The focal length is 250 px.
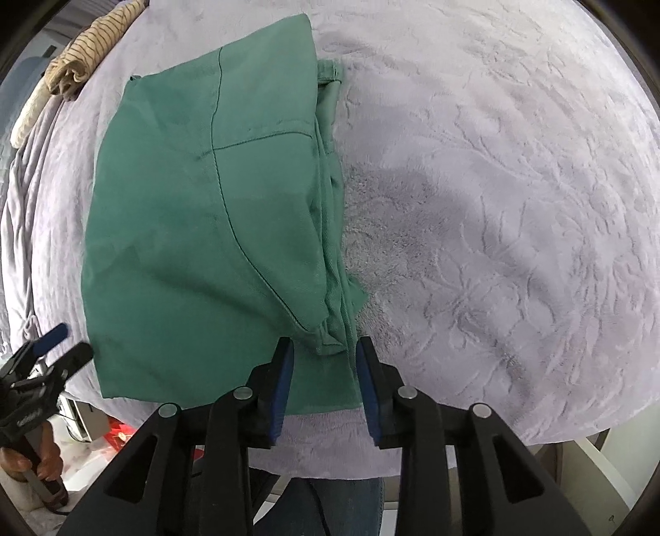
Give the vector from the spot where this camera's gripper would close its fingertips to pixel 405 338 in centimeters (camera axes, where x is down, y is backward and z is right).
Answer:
(0.0, -1.7, 4.7)

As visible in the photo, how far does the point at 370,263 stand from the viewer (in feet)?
0.496

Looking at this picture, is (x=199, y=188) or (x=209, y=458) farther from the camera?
(x=199, y=188)

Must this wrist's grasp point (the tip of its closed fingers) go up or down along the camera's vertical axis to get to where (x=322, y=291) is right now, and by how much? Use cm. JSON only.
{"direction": "up", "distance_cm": 3.0}

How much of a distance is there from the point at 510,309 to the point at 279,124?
180mm

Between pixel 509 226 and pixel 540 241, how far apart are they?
2.8 centimetres

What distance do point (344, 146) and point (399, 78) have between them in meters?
0.082

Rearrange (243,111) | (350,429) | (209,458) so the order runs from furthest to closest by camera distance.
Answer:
(350,429), (243,111), (209,458)

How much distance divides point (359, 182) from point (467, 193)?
0.070m

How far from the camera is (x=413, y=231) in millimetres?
145

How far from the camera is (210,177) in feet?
0.441

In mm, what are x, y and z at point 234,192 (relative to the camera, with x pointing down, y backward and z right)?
(-48, -130, -50)

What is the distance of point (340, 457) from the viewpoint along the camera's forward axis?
6.40 inches

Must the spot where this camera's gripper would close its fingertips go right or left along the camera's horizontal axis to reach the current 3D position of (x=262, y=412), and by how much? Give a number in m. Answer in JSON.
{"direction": "left", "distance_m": 0.021}

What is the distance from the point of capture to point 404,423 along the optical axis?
0.070 meters

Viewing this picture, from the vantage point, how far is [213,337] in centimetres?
14.8

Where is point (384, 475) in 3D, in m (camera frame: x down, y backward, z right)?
(0.155, -0.153, 0.047)

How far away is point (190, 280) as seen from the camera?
0.469 feet

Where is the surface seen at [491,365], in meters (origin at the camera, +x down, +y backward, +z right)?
(0.056, -0.133, 0.107)

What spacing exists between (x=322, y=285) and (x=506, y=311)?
11.8 centimetres

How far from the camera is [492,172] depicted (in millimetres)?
132

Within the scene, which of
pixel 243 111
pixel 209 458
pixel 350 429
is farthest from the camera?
pixel 350 429

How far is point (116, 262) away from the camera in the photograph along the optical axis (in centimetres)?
15.5

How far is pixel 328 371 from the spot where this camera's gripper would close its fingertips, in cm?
2.2

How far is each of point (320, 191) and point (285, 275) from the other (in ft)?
0.162

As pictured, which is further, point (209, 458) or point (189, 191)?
point (189, 191)
